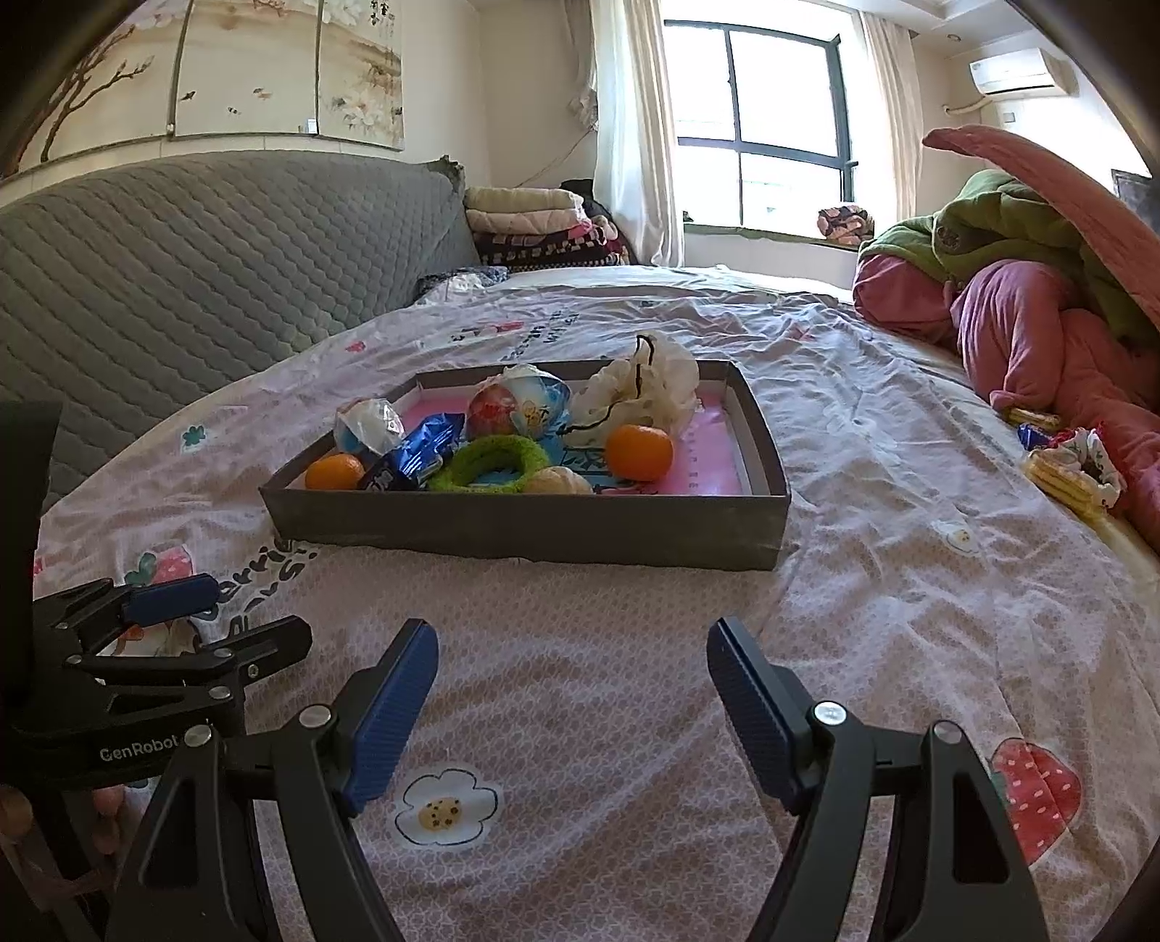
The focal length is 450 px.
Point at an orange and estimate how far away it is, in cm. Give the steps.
Pixel: (638, 453)
Edges: (604, 448), (673, 458)
Span in the image = sqrt((673 - 604)**2 + (458 - 448)**2) = 70 px
Physical span ~ 3.7 cm
Distance from the camera = focal length * physical span / span in the image = 450 * 3.7 / 70 = 23.8 cm
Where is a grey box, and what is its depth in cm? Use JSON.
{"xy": [702, 531], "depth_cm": 18.5}
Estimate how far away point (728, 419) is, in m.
0.316
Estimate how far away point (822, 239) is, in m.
2.122
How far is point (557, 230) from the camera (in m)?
1.656
